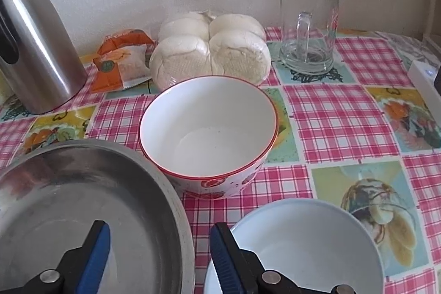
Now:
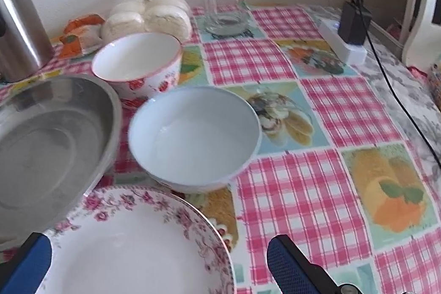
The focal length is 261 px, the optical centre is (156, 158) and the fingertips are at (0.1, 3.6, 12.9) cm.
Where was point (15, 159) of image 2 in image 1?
[34, 253]
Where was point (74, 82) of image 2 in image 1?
[111, 155]
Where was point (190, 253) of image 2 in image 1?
out of view
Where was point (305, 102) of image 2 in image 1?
[409, 195]
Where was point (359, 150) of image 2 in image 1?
out of view
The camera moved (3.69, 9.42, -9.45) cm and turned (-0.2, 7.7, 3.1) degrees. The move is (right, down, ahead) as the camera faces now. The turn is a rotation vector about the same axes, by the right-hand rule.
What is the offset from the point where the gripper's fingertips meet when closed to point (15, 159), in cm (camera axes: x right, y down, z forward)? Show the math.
Match in image 1: (34, 253)
Lens distortion: too large to triangulate
Depth ≈ 27.6 cm
Right of the camera ≈ -16.8 cm
Down from the camera ≈ 0.1 cm
From the fingertips = (right, down, depth) − fingertips = (-16.8, 0.1, 27.6) − (0.1, 3.6, 12.9) = (-16.9, -3.5, 14.7) cm
Is that point where the fingertips would close? no
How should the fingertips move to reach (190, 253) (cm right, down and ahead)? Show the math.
Match in image 1: out of view, so can't triangulate
Depth ≈ 20.1 cm
Right of the camera ≈ 2.7 cm
Down from the camera ≈ 7.8 cm
From the fingertips = (right, down, depth) − fingertips = (2.7, 7.8, 20.1) − (0.1, 3.6, 12.9) = (2.6, 4.2, 7.2) cm
Is that point where the fingertips would close? no
